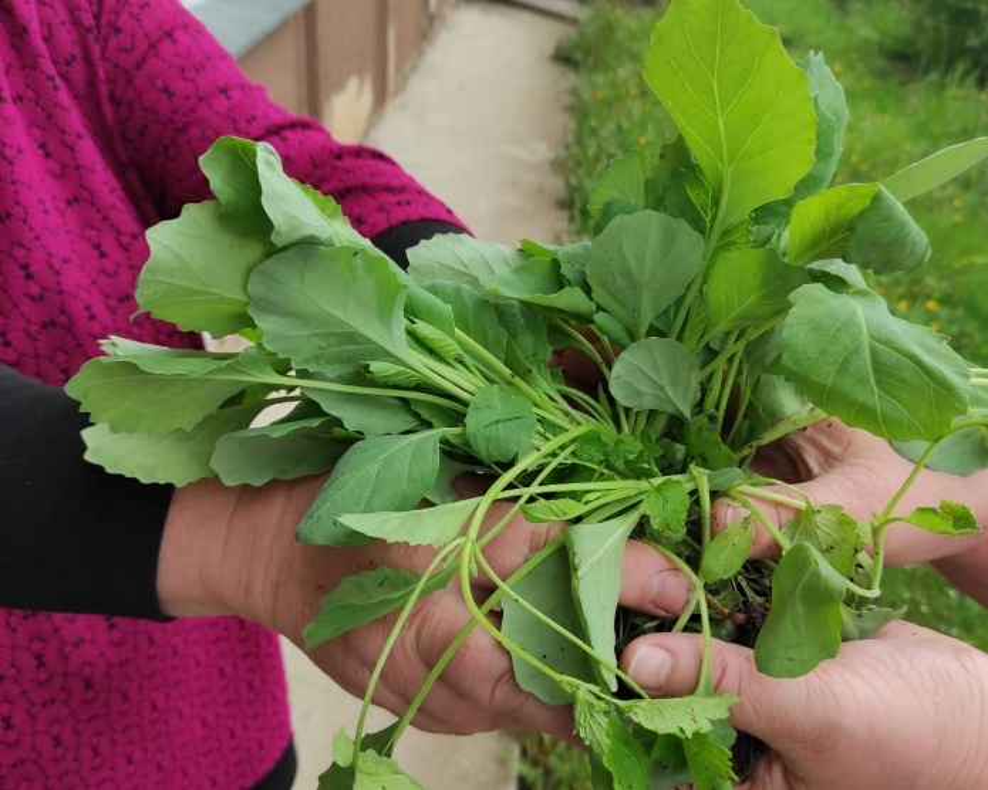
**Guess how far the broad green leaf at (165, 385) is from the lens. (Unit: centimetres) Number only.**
42.8

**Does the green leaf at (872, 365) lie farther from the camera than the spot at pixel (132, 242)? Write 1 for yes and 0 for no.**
0

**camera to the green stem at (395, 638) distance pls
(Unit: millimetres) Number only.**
415

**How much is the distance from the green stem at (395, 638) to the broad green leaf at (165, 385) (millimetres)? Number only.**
116

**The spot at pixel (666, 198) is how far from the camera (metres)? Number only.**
0.472

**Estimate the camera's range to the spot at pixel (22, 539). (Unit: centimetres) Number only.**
45.3

